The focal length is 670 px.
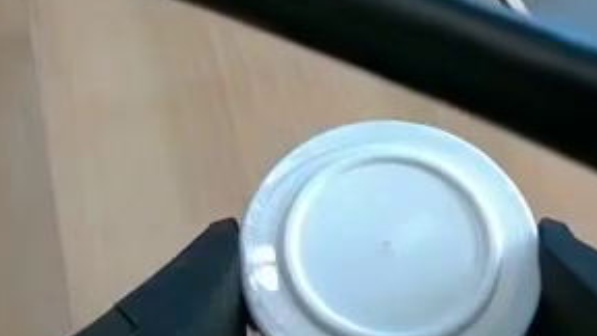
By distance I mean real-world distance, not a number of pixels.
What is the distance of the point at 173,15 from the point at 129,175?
76mm

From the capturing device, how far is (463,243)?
9.4cm

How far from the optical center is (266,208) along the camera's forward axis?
0.099m

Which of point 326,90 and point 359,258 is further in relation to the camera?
point 326,90

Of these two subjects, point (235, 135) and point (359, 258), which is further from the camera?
point (235, 135)

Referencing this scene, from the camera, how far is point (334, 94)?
259 millimetres

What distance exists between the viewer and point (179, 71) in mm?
262

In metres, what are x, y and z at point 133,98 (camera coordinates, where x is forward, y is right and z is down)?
(0.255, -0.062, -0.026)

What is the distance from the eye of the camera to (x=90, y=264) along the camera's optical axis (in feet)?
0.726

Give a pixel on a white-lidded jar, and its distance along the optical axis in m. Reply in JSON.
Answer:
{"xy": [386, 276], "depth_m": 0.092}

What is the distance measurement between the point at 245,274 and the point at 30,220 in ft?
0.692

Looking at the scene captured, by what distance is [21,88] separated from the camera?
31.0 centimetres

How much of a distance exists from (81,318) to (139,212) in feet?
0.128

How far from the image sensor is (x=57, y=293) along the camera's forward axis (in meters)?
0.262

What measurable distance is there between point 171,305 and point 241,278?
16 millimetres

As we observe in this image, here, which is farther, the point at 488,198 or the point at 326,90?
the point at 326,90

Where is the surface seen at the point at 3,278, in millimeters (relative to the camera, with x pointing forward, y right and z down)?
(264, -114, 43)

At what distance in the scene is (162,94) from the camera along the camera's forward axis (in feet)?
0.839
